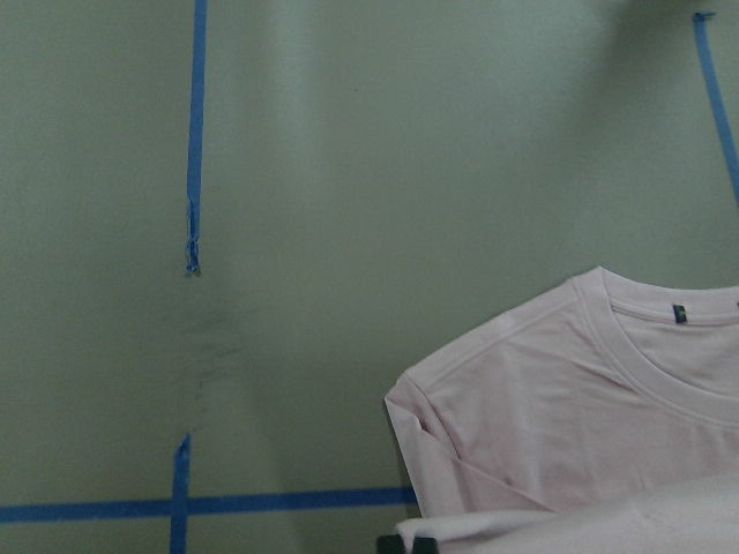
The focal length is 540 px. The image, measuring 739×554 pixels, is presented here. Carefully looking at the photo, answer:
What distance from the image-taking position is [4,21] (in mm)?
428

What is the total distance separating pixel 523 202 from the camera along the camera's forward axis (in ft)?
1.270

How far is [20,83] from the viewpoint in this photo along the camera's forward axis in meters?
0.413

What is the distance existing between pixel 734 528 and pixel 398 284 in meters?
0.223

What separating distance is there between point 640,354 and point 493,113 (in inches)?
7.97

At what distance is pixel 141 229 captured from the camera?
382mm

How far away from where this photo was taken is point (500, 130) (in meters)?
0.403

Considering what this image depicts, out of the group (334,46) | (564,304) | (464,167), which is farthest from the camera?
(334,46)

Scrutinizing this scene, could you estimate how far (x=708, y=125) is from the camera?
0.405 meters

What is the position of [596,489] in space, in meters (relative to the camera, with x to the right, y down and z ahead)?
(0.141, 0.131, 0.334)

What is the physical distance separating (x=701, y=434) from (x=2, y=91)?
0.557 metres

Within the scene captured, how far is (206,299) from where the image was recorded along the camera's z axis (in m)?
0.368

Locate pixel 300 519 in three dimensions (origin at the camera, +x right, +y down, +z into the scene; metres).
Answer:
(-0.043, 0.148, 0.330)

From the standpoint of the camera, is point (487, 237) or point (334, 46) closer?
point (487, 237)

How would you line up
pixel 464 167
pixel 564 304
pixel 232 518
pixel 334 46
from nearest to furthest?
pixel 232 518, pixel 564 304, pixel 464 167, pixel 334 46

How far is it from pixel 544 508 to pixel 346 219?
22.8 cm

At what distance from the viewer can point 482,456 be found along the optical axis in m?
0.339

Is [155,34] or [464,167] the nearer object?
[464,167]

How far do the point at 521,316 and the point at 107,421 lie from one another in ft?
0.919

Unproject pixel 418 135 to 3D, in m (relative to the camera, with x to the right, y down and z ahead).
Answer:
(0.036, -0.108, 0.403)

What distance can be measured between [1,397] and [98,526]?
0.107 meters

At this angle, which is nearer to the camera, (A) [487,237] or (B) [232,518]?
(B) [232,518]

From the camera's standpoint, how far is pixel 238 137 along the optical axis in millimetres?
401
